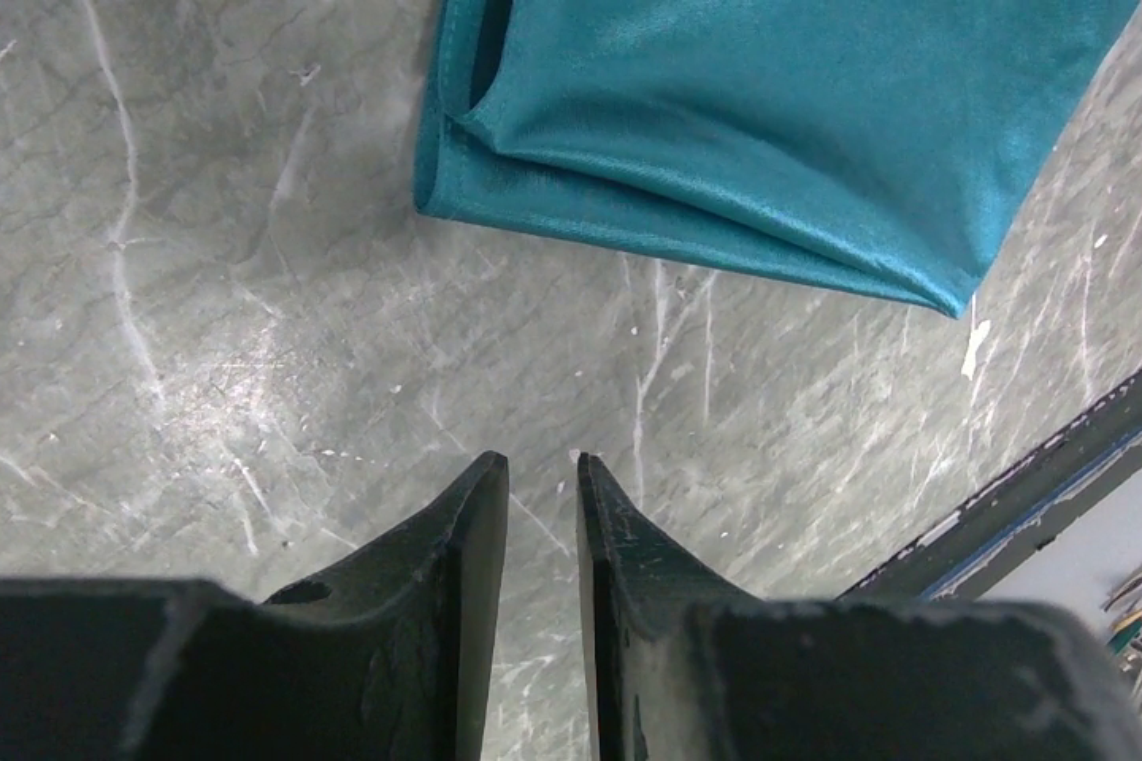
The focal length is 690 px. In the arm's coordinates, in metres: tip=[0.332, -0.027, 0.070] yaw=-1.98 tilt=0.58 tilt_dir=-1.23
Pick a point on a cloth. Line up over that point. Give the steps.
Cloth: pixel (800, 141)
Spot straight below the gripper: (453, 349)
Error right in the picture ≈ 0.112 m
Error up in the picture ≈ 0.053 m
Picture right, in the arm's axes = (cos(yaw), sin(yaw)) = (cos(-1.98), sin(-1.98)) = (-0.398, -0.917)
Picture up, in the arm's axes = (-sin(yaw), cos(yaw)) = (0.917, -0.398)
Move = error right · picture right + error up · picture up = 0.112 · (-0.398, -0.917) + 0.053 · (0.917, -0.398) = (0.004, -0.124) m
New position = tip + move = (0.332, -0.027) + (0.004, -0.124) = (0.336, -0.151) m
Distance to move = √(0.004² + (-0.124)²) = 0.124 m
Lined up already (within 0.02 m)? 0.124 ≥ 0.02, so no
